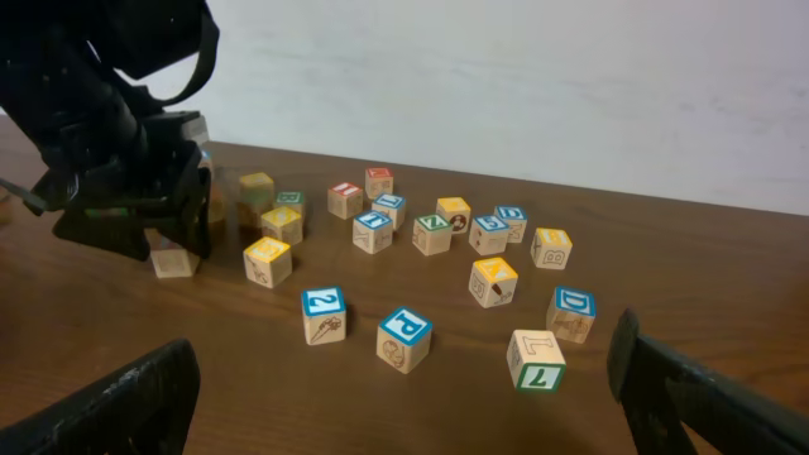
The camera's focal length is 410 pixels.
Question: Assuming the blue-faced cube at column 489, row 228 and the block at column 406, row 329 were identical in real size, which would cover fewer pixels, the block at column 406, row 329 or the blue-faced cube at column 489, row 228?
A: the block
B: the blue-faced cube
Answer: B

Question: If you spun the picture half a turn, which of the blue-faced cube at column 489, row 228 or the block at column 406, row 329 would sit higher in the frame?
A: the block
B: the blue-faced cube
Answer: A

Question: If the two objects were actually the same size, which would look bigger in the image, the blue-faced cube at column 489, row 228 or the block at column 406, row 329?
A: the blue-faced cube
B: the block
Answer: B

